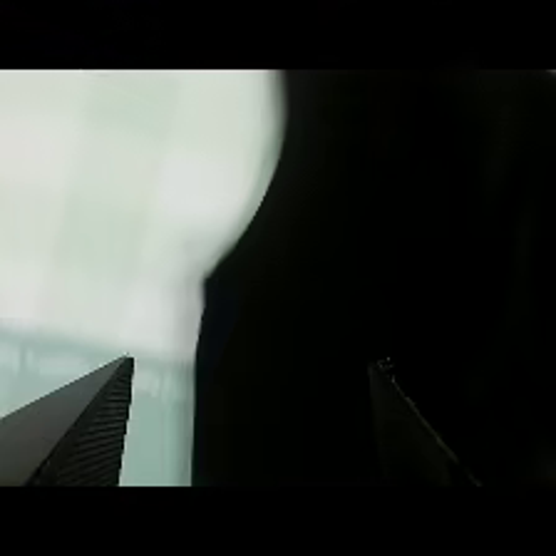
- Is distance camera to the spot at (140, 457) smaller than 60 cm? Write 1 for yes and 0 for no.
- 1
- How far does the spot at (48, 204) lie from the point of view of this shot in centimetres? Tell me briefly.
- From the viewpoint of this photo, the spot at (48, 204) is 26.4 cm away.
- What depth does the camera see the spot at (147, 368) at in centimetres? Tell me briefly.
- Measured from the camera, the spot at (147, 368) is 29.1 cm away.
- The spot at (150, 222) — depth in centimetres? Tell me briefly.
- The distance between the lens and the spot at (150, 222) is 27.1 cm.
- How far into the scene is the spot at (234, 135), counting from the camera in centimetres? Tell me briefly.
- Relative to the camera, the spot at (234, 135) sits at a depth of 26.5 cm.
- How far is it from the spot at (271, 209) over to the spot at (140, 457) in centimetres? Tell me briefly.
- The spot at (140, 457) lies at a distance from the spot at (271, 209) of about 14.4 cm.
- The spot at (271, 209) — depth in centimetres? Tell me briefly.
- Relative to the camera, the spot at (271, 209) sits at a depth of 27.4 cm.
